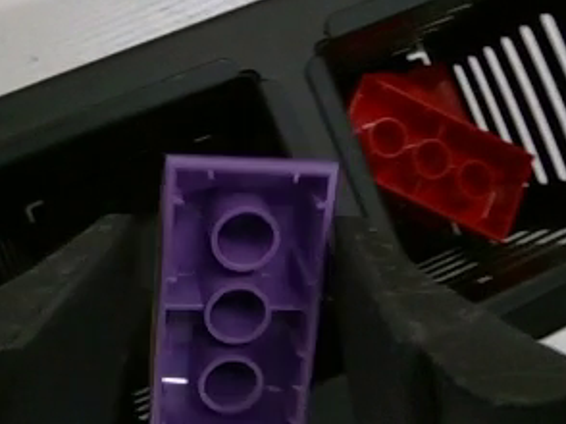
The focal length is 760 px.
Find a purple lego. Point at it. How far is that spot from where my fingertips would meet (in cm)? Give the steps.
Where the fingertips would meet: pixel (230, 231), depth ~ 14.9 cm
Purple lego: pixel (243, 220), depth ~ 14.3 cm
Forward = object depth - fingertip depth = 14.3 - 14.9 = -0.6 cm
Right of the fingertips ~ 0.3 cm
Down from the fingertips ~ -0.3 cm
Distance = sqrt(forward**2 + right**2 + down**2) = sqrt((-0.6)**2 + 0.3**2 + (-0.3)**2) = 0.7 cm
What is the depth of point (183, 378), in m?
0.145
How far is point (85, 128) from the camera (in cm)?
17.7
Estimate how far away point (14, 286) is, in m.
0.105
